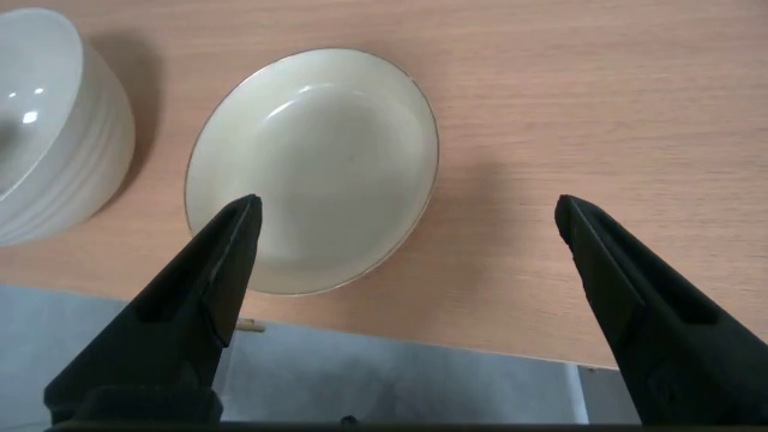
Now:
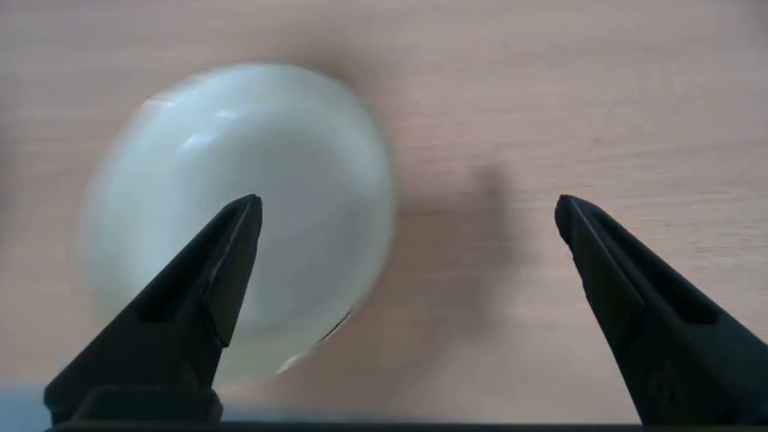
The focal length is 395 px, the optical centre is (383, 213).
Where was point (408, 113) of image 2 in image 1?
[453, 95]
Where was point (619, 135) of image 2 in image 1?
[639, 122]
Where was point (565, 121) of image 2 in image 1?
[591, 108]
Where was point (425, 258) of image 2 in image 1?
[456, 215]
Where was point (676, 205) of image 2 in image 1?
[682, 185]
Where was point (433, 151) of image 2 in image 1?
[472, 129]
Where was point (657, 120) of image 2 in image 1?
[675, 111]
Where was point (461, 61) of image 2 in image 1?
[503, 53]
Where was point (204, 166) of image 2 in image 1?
[280, 131]
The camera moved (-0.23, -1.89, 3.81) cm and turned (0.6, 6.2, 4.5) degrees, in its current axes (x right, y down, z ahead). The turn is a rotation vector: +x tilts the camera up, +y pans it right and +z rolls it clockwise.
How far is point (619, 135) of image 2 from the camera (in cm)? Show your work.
Same point in image 1: (639, 122)
Lens distortion: small
With the camera's turn undone = (639, 122) rotated by (-0.6, -6.2, -4.5) degrees = (575, 115)
Shift in x = 575 - 619 = -44 px
Pixels from centre = 575 - 383 = 192 px
Depth = (focal length * move right - pixels from centre * move ahead) / shift = (395 * (-0.23) - 192 * 3.81) / (-44) = (-90.85 - 731.52) / (-44) = -822.37 / (-44) = 18.7 cm
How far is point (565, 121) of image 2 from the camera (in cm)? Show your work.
Same point in image 1: (591, 108)
Lens distortion: small
With the camera's turn undone = (591, 108) rotated by (-0.6, -6.2, -4.5) degrees = (531, 104)
Shift in x = 531 - 565 = -34 px
Pixels from centre = 531 - 383 = 148 px
Depth = (focal length * move right - pixels from centre * move ahead) / shift = (395 * (-0.23) - 148 * 3.81) / (-34) = (-90.85 - 563.88) / (-34) = -654.73 / (-34) = 19.3 cm
